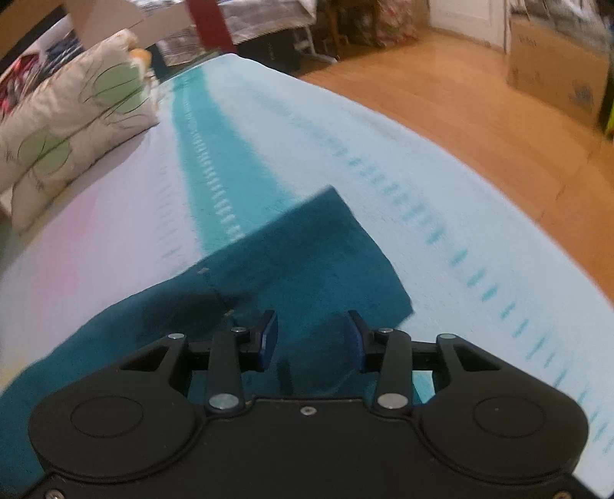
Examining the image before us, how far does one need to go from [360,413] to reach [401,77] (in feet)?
4.683

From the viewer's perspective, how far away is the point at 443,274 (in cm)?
21.9

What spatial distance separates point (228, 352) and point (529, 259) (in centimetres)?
25.1

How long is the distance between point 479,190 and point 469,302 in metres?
0.131

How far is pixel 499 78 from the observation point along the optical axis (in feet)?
3.276

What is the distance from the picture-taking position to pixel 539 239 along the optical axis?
0.689ft

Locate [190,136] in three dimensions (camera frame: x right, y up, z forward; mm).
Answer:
(-224, 221, 459)

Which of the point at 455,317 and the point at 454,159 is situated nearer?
the point at 455,317

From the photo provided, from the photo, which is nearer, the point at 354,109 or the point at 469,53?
the point at 354,109

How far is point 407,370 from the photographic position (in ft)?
0.228

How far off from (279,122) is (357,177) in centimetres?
18.8

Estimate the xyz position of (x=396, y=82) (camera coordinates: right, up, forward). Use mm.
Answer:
(376, 791, 1087)

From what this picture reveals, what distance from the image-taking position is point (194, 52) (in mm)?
923

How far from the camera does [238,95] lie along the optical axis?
0.520m

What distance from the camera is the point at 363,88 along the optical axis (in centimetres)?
110.5

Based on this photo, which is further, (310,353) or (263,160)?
(263,160)

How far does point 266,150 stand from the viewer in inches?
14.47

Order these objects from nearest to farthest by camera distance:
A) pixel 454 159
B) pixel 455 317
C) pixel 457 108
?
pixel 455 317 < pixel 454 159 < pixel 457 108

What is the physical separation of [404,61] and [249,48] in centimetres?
82.3

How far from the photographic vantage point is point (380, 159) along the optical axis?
0.312 m

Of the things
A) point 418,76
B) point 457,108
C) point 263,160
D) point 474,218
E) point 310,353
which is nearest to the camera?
point 310,353

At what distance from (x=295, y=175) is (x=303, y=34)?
1.586 metres

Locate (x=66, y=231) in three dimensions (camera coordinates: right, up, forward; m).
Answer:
(-0.490, 0.054, 0.417)
